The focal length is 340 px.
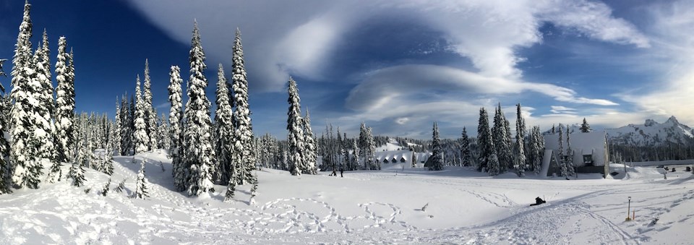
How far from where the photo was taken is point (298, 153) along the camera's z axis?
1895 inches

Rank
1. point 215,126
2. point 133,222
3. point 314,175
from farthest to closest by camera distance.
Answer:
point 314,175 > point 215,126 > point 133,222

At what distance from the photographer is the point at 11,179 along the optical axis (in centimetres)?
2072

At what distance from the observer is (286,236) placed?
65.3 ft

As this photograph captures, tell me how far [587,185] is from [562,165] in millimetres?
19191

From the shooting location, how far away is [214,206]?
27.3 m

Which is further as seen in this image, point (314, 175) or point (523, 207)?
point (314, 175)

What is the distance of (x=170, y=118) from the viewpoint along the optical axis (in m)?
55.1

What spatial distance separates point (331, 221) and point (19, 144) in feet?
66.3

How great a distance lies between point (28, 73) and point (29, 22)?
3.96 meters

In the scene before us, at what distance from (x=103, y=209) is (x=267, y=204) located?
11773 millimetres

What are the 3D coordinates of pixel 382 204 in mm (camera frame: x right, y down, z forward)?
(2939, 6909, 28906)

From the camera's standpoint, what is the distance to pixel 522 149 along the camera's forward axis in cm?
7475

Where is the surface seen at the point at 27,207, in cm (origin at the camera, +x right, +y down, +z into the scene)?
(-1434, 382, 1546)

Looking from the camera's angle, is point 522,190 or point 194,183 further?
point 522,190

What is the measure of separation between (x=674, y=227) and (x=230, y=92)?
1392 inches

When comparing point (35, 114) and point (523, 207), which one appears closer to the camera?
point (35, 114)

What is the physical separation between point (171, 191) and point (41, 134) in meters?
10.7

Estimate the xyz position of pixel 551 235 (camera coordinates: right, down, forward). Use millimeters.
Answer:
(9919, 5458, 16688)

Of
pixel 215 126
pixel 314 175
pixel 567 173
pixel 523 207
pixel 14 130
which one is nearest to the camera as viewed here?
pixel 14 130

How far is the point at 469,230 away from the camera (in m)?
20.9

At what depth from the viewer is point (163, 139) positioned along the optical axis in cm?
7844

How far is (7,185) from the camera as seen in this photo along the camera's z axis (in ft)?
66.4
